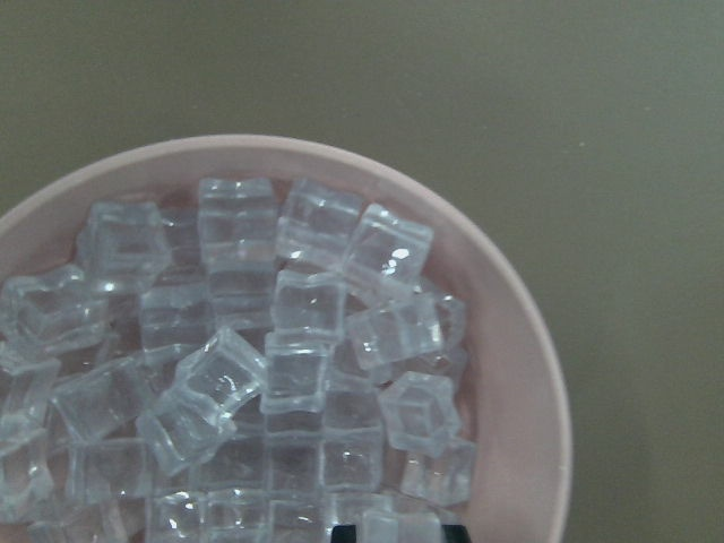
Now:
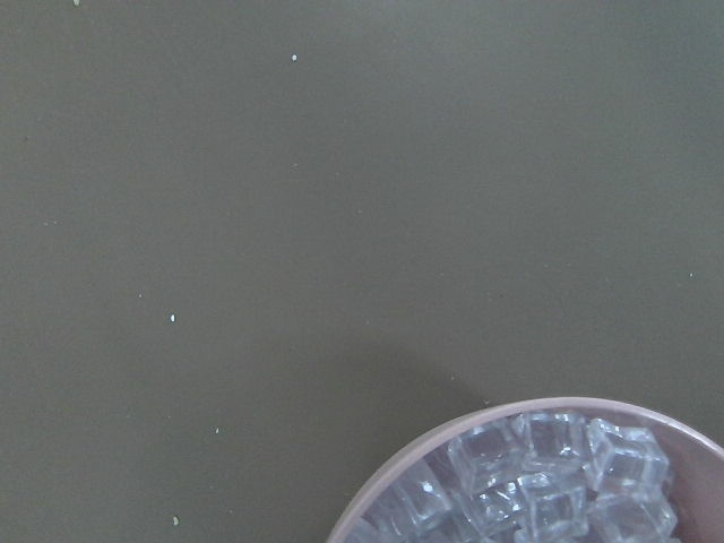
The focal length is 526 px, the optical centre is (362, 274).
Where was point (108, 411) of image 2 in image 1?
out of view
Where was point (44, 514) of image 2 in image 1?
out of view
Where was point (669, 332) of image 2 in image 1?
[536, 197]
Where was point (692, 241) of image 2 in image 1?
[586, 103]
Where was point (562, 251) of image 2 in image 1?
[433, 80]
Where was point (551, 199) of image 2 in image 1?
[433, 18]
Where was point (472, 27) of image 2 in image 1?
out of view
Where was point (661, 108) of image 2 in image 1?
out of view
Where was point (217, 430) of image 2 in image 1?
out of view
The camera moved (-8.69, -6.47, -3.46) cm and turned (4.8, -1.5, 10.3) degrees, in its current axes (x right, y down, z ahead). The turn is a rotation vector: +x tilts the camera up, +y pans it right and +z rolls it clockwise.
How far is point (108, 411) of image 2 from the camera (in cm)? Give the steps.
Same point in image 1: out of view, so can't triangulate
Depth by eye ≈ 26.0 cm
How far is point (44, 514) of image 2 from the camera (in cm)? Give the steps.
Same point in image 1: out of view, so can't triangulate
Depth by eye ≈ 25.1 cm
